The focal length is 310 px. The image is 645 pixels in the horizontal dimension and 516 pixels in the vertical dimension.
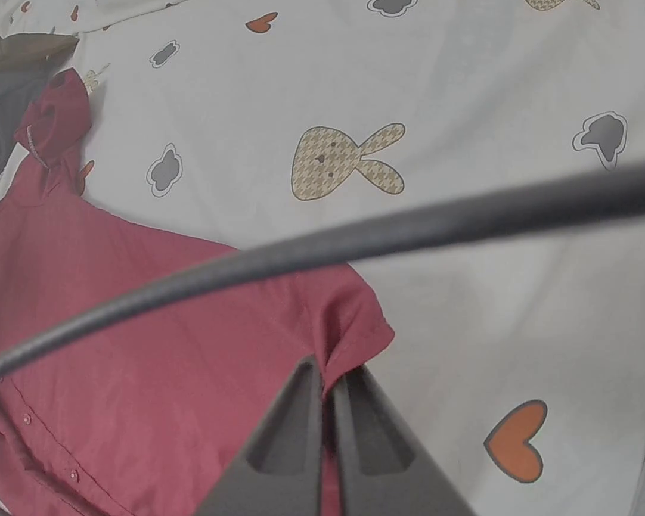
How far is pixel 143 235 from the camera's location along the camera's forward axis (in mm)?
231

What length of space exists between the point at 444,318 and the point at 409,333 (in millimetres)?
21

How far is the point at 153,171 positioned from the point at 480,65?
0.953 feet

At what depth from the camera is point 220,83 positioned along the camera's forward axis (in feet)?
0.843

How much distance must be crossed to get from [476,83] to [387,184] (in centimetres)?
10.3

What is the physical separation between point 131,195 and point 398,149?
0.237 m

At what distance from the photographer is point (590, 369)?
0.131m

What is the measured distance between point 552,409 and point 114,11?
0.796 m

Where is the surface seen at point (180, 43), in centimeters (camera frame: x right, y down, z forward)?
(-18.0, -25.6, 30.4)

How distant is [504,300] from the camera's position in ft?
0.500

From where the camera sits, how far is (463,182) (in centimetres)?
17.1

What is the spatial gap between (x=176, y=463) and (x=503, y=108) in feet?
1.030

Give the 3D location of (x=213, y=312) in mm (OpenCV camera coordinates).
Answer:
(-71, 37, 200)

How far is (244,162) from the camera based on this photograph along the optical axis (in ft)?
0.735

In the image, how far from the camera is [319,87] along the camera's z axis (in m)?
0.221

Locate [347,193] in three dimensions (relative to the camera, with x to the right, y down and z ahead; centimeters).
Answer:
(1.6, -4.1, 19.3)

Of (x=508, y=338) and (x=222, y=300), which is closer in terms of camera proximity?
(x=508, y=338)

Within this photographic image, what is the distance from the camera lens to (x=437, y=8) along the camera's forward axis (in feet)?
0.681

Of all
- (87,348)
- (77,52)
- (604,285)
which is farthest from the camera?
(77,52)

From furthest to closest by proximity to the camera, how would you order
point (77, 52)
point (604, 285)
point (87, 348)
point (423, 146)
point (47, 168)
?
point (77, 52), point (47, 168), point (87, 348), point (423, 146), point (604, 285)

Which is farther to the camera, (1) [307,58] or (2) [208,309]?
(1) [307,58]

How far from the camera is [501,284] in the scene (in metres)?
0.154
